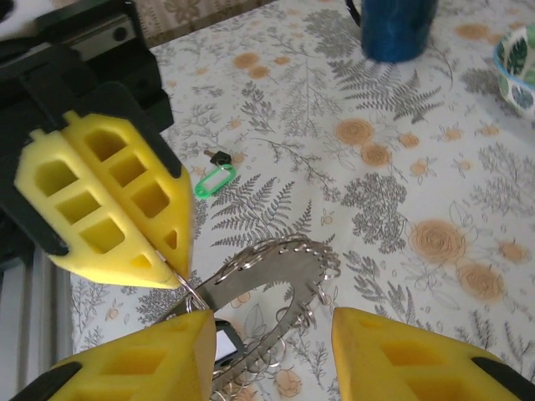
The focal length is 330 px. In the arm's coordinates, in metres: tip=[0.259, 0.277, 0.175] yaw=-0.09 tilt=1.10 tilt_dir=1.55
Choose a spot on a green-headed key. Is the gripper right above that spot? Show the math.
Green-headed key: at (216, 180)
Going straight down, the gripper lands at: (306, 396)
Gap right in the image: about -0.079 m
Gap up in the image: about 0.198 m
Image right, in the arm's axes = (cos(yaw), sin(yaw)) = (cos(-0.09), sin(-0.09)) = (0.996, -0.090)
Image up, in the arm's axes = (-sin(yaw), cos(yaw)) = (0.090, 0.996)
Move = gap right * image right + gap up * image up = -0.079 * (0.996, -0.090) + 0.198 * (0.090, 0.996) = (-0.061, 0.204) m
Goal = tip + move = (0.259, 0.277) + (-0.061, 0.204) = (0.198, 0.481) m
Length of the move = sqrt((-0.061)^2 + 0.204^2) = 0.213 m
Lined up (within 0.02 m)? 0.213 >= 0.02, so no
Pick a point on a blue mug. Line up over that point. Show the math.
Blue mug: at (397, 25)
Going straight down, the gripper lands at: (306, 396)
Gap right in the image: about 0.135 m
Gap up in the image: about 0.352 m
Image right, in the arm's axes = (cos(yaw), sin(yaw)) = (cos(-0.09), sin(-0.09)) = (0.996, -0.090)
Image up, in the arm's axes = (-sin(yaw), cos(yaw)) = (0.090, 0.996)
Move = gap right * image right + gap up * image up = 0.135 * (0.996, -0.090) + 0.352 * (0.090, 0.996) = (0.166, 0.338) m
Goal = tip + move = (0.259, 0.277) + (0.166, 0.338) = (0.425, 0.615) m
Length of the move = sqrt(0.166^2 + 0.338^2) = 0.377 m
Lined up before moving (within 0.02 m)? 0.377 >= 0.02, so no
